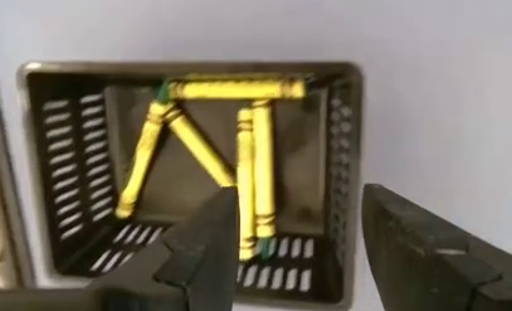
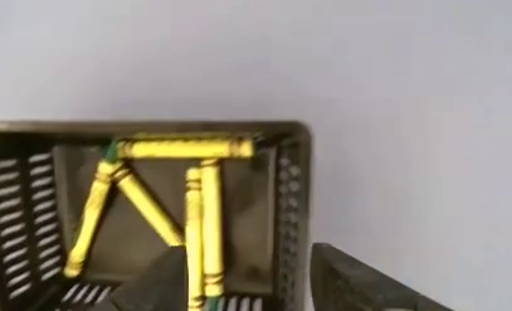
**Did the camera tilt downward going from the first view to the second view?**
no

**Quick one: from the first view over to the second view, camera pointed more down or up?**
up

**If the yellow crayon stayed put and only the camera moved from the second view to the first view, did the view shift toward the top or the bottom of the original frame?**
the bottom

